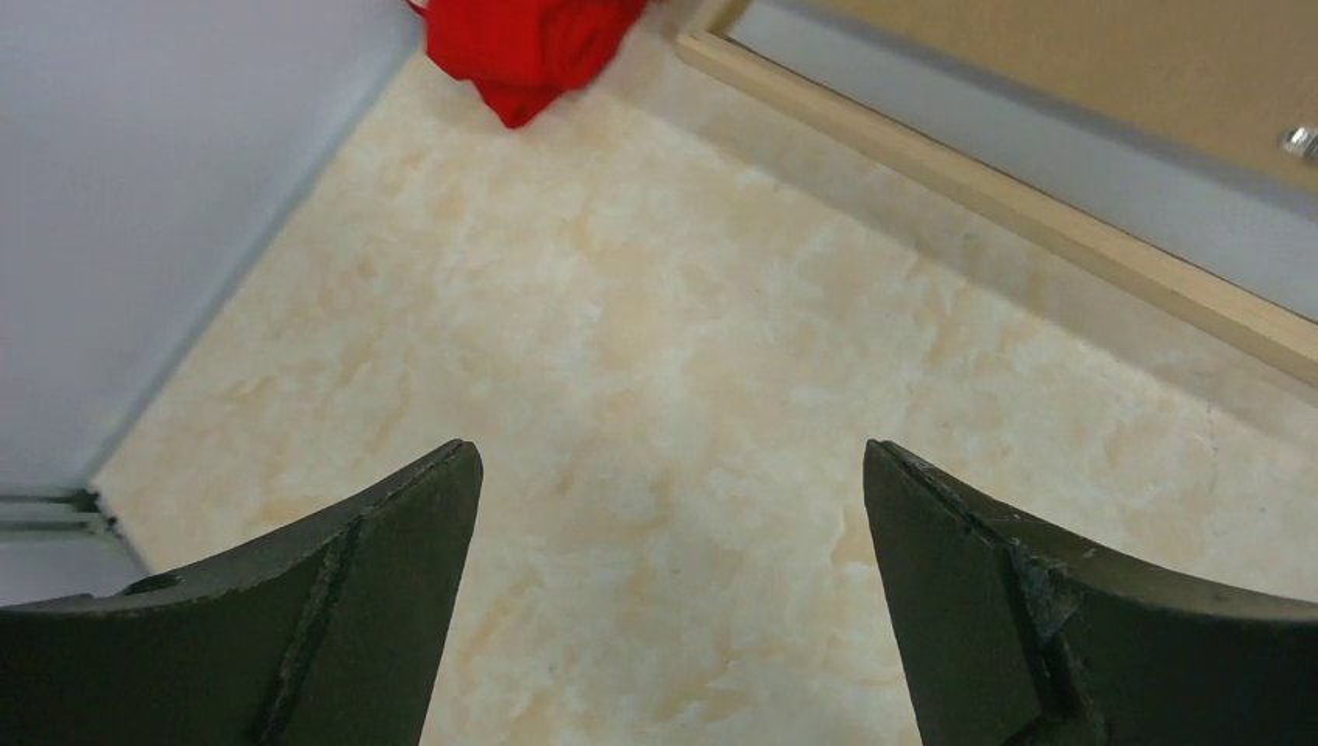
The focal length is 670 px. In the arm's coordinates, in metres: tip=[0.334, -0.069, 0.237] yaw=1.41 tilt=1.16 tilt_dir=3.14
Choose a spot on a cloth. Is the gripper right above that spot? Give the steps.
Cloth: at (529, 39)
Where the gripper would land: (812, 516)
Offset right in the image ≈ -0.143 m
Offset up in the image ≈ 0.277 m
Image right, in the arm's axes = (cos(yaw), sin(yaw)) = (cos(1.41), sin(1.41)) = (0.160, 0.987)
Image up, in the arm's axes = (-sin(yaw), cos(yaw)) = (-0.987, 0.160)
Move = offset right * image right + offset up * image up = -0.143 * (0.160, 0.987) + 0.277 * (-0.987, 0.160) = (-0.296, -0.097) m
New position = tip + move = (0.334, -0.069) + (-0.296, -0.097) = (0.038, -0.166) m
Length of the move = sqrt((-0.296)^2 + (-0.097)^2) = 0.311 m
Lined up (within 0.02 m)? 0.311 >= 0.02, so no
